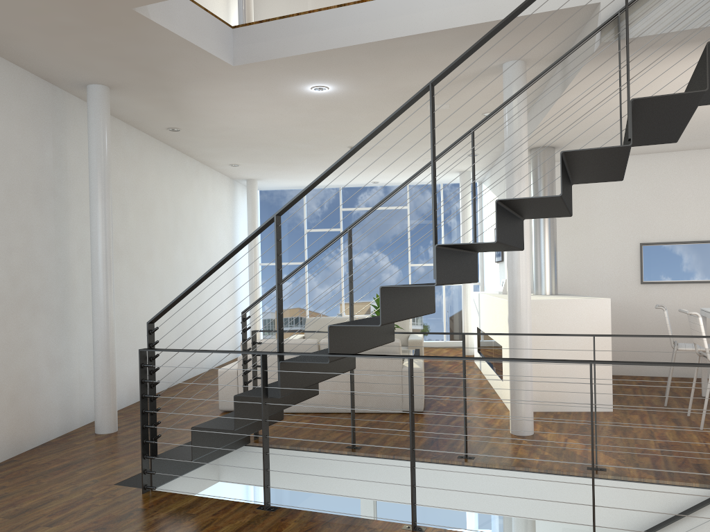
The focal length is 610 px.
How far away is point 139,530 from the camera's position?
256 centimetres

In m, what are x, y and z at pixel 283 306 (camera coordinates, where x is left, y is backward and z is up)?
(1.08, -9.33, -0.37)

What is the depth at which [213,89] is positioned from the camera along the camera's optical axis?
4388 mm

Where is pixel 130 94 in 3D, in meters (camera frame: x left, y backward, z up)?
(1.63, -4.46, 1.36)

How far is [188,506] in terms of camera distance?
9.29ft

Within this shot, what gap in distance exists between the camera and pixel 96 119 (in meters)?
4.21

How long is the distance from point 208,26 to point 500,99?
230 cm

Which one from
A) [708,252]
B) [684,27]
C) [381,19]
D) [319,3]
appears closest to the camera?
[684,27]

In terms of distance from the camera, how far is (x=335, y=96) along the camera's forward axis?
15.2ft

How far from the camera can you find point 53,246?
13.7 feet

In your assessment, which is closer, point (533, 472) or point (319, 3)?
point (533, 472)

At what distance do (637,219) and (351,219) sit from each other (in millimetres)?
4235

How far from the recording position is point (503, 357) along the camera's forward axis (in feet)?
16.3

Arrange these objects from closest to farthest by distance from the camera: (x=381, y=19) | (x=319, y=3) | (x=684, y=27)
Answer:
(x=684, y=27), (x=381, y=19), (x=319, y=3)

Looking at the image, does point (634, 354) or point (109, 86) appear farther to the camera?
point (634, 354)

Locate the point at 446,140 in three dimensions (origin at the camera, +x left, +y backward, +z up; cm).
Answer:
(-93, -621, 143)

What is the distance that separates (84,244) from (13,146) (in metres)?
0.97

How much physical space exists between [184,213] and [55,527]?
4.34 metres

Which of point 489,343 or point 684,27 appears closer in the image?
point 684,27

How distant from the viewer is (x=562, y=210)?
113 inches

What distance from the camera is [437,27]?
11.2 ft

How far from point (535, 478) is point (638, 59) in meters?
2.34

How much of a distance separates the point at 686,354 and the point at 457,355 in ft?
9.13
